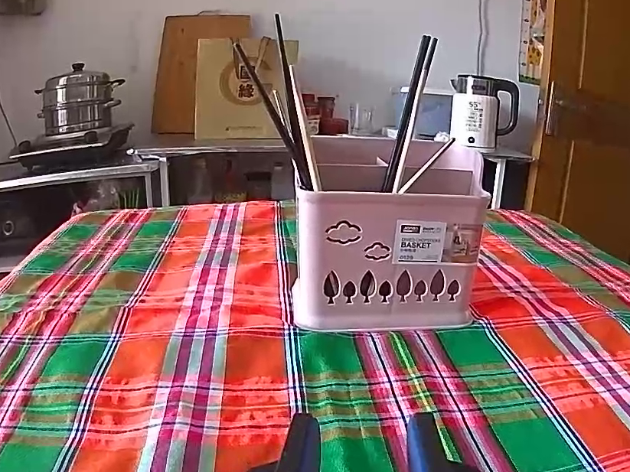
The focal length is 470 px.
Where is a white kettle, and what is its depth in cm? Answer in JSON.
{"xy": [477, 127], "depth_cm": 130.5}
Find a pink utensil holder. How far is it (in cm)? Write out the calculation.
Location: (379, 262)
Endpoints: (297, 231), (481, 240)
Size in the image = √((481 − 297)² + (240 − 231)²) = 184 px
Actual size ≈ 14.0 cm
Depth = focal length × actual size / size in the image = 470 × 14.0 / 184 = 35.8 cm
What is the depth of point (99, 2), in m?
1.225
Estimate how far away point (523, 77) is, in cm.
171.4
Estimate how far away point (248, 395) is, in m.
0.284
